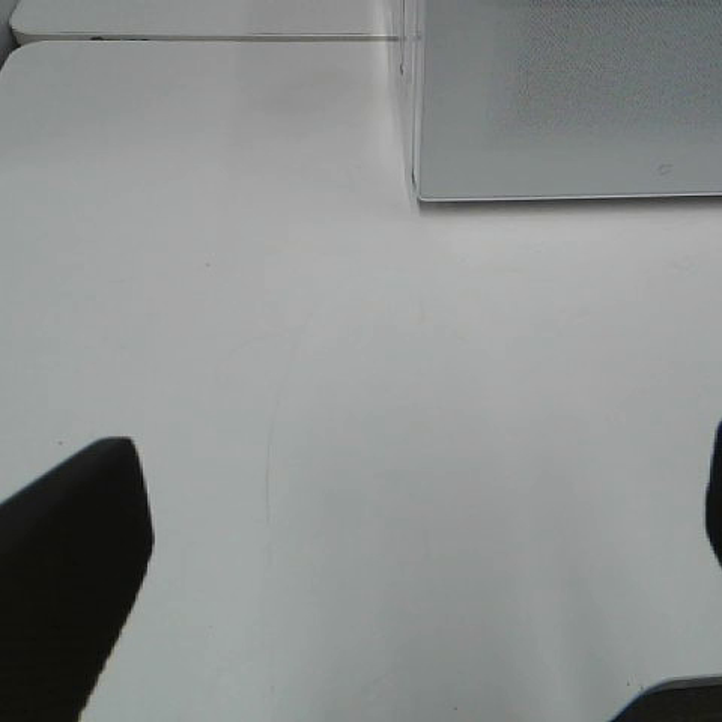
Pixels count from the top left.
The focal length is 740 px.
Hey, is the microwave @ (534, 98) within 8.1 inches of your fingertips right now? Yes or no?
Answer:
No.
